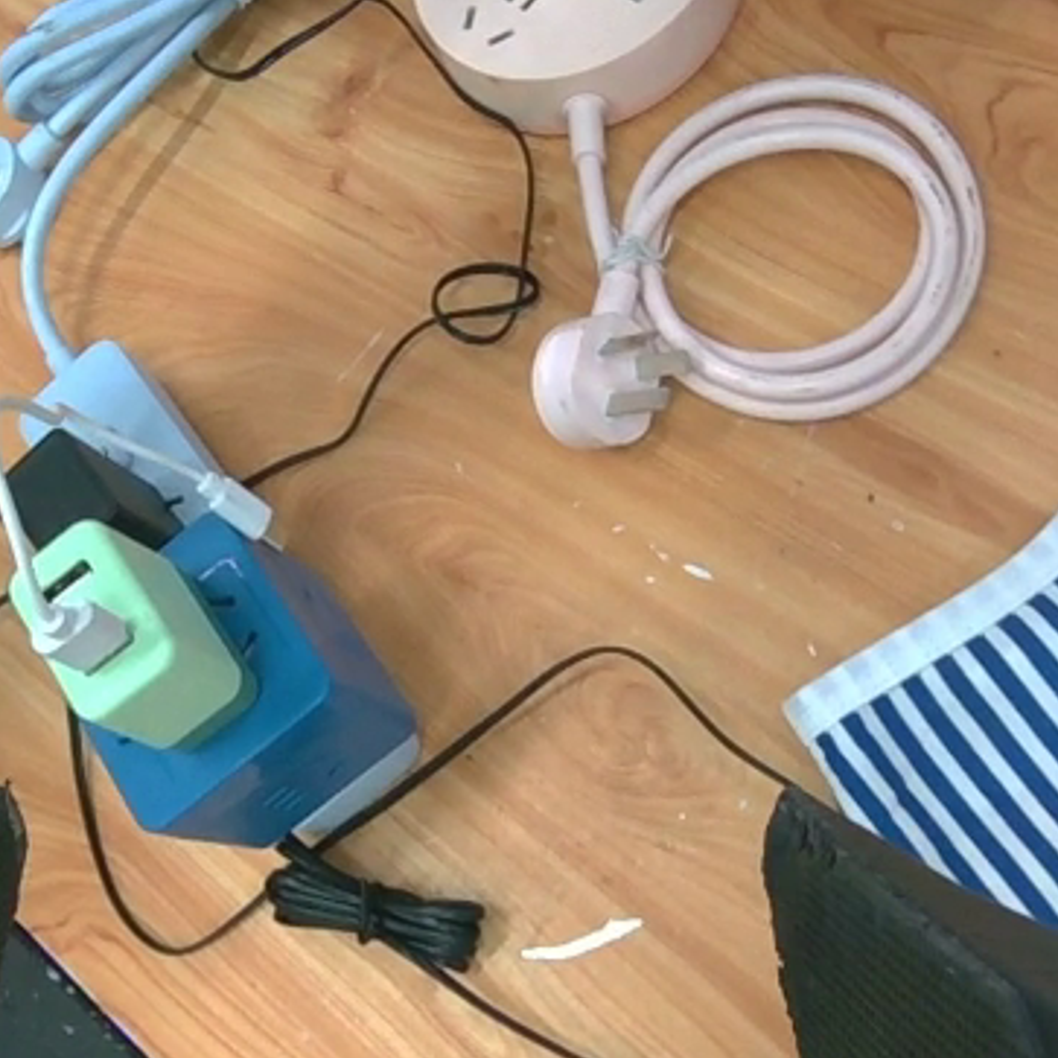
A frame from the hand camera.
Scanning the picture left to right like English text, which would you reach first, the plug located at (601, 368) or the green charger located at (164, 692)? The green charger.
If the plug located at (601, 368) is nudged a bit to the left in the camera view, does the horizontal gap between it and the green charger located at (164, 692) shrink? Yes.
